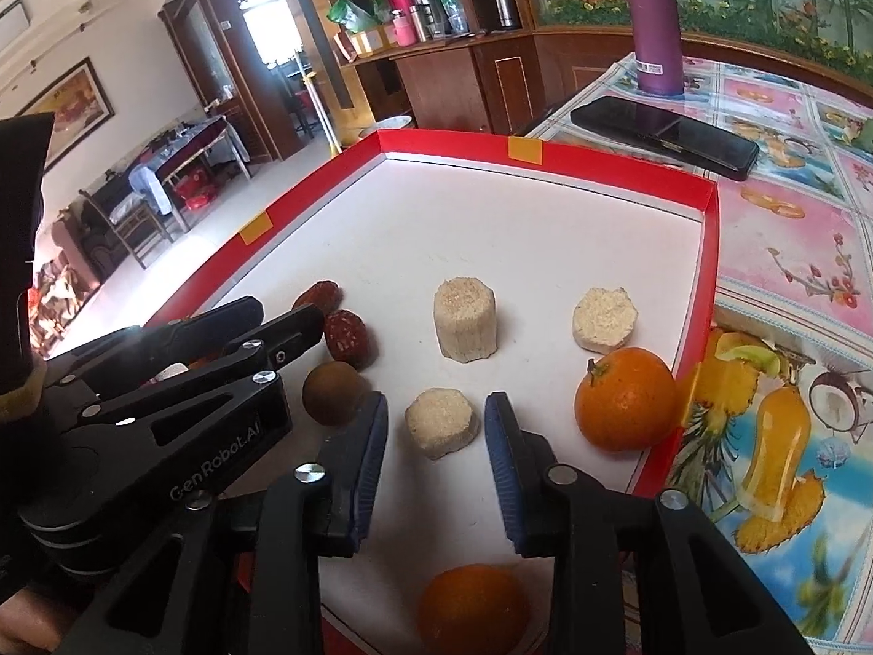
**Question:** Camera distance of the beige chunk (inches)?
**Answer:** 4.8 inches

**Question:** How far is it from the black phone at (x=662, y=134) over to the brown round fruit at (x=333, y=392) (inches)?
**Answer:** 11.8 inches

**Question:** For a two-finger grasp, how wide is the beige chunk (inches)?
**Answer:** 0.9 inches

**Question:** What's farther from the viewpoint: the brown round fruit or the black phone?
**Answer:** the black phone

